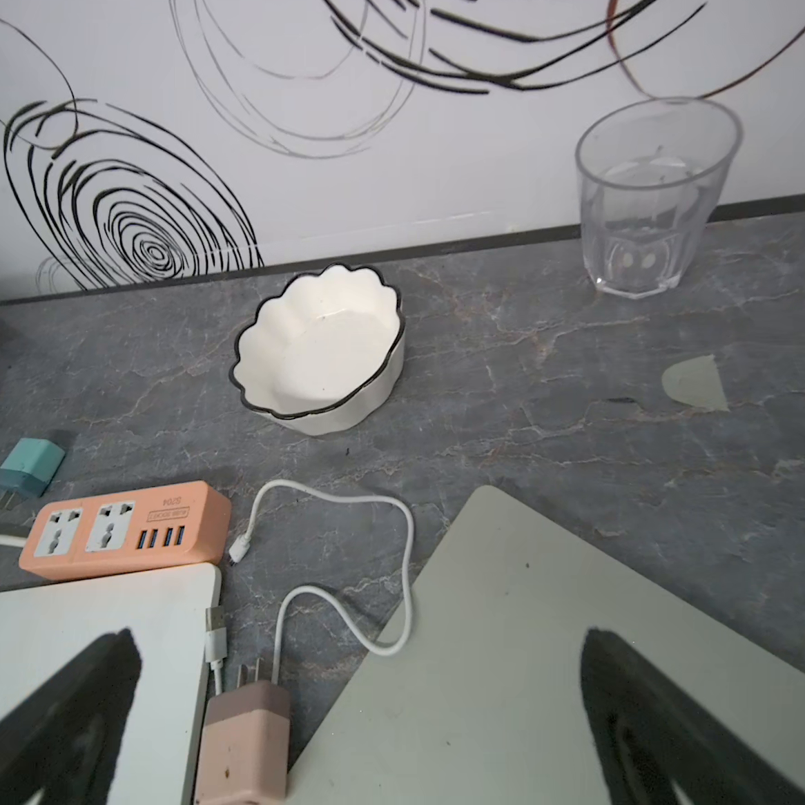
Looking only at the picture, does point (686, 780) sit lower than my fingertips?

Yes.

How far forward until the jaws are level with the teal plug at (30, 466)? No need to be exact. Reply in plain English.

Projected onto the approach axis, the distance from the fingertips to the teal plug at (30, 466) comes to 28 centimeters.

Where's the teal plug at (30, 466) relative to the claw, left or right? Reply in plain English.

For alignment with the teal plug at (30, 466), the direction of travel is left.

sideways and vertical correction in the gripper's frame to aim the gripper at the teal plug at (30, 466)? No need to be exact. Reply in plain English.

The in-plane displacement from the gripper axis to the teal plug at (30, 466) amounts to 30 centimeters to the left and 15 centimeters down.

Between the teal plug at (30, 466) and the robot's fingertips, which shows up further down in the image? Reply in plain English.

The robot's fingertips are further down in the image.

